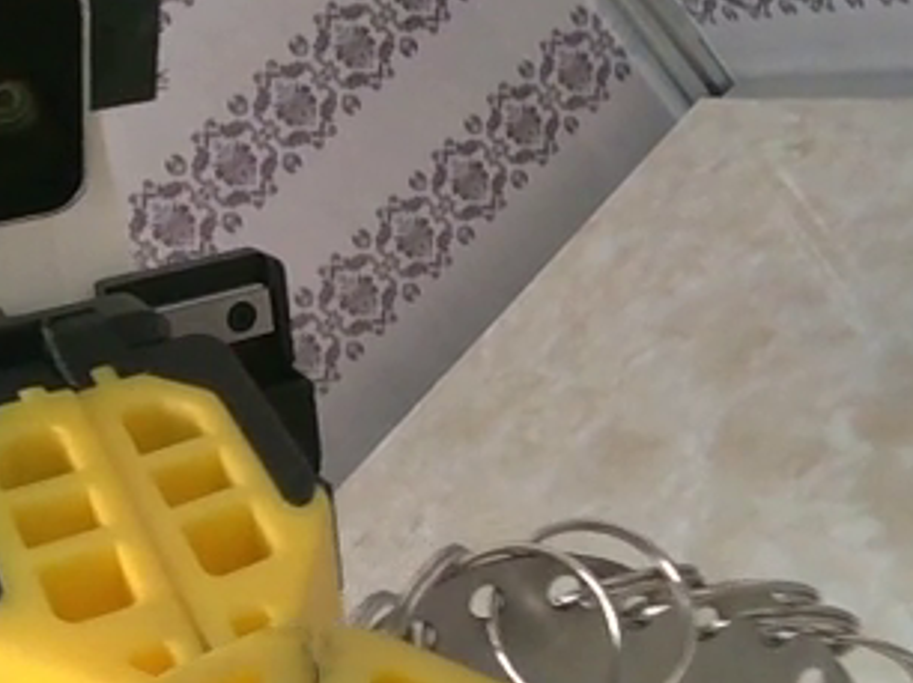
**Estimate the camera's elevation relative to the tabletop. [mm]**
The camera is at 366 mm.

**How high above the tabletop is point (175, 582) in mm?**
Its height is 307 mm.

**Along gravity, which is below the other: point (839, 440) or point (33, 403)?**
It's point (839, 440).

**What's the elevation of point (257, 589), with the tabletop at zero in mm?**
It's 299 mm up.

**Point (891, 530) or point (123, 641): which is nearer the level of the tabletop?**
It's point (891, 530).

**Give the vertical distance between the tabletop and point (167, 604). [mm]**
Its height is 306 mm.

